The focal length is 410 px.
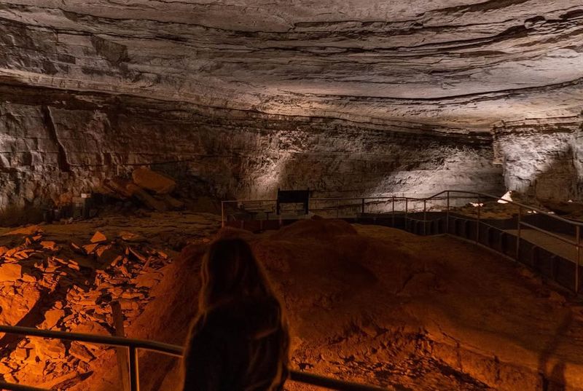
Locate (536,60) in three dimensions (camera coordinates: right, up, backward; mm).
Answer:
(6105, 3374, -10219)

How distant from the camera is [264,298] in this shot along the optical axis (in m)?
1.83

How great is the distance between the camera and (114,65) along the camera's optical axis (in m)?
11.4

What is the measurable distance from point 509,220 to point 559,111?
26.6 ft

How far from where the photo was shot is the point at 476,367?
16.7 feet

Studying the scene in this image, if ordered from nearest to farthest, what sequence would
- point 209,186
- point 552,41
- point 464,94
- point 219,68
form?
point 552,41 < point 219,68 < point 464,94 < point 209,186

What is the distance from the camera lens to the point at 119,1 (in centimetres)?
770

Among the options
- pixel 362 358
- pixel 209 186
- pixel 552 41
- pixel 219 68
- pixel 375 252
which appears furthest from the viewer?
pixel 209 186

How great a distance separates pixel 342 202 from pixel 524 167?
8259 mm

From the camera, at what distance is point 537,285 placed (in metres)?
6.61

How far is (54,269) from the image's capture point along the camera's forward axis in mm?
8586

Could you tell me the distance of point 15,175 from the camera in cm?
1298

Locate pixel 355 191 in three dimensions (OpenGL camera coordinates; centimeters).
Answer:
(330, 19, -2122)

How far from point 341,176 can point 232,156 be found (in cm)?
596

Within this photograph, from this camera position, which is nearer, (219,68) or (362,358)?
(362,358)

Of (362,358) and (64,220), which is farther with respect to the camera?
(64,220)

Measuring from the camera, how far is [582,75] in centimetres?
1149

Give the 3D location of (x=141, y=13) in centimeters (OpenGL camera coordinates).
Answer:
(-298, 363, -818)

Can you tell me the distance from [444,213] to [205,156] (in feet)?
31.1

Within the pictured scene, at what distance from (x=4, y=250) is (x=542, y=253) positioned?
10.6 meters

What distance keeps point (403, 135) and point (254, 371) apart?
19653mm

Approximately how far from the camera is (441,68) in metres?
11.2

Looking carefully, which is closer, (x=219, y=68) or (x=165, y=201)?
(x=219, y=68)
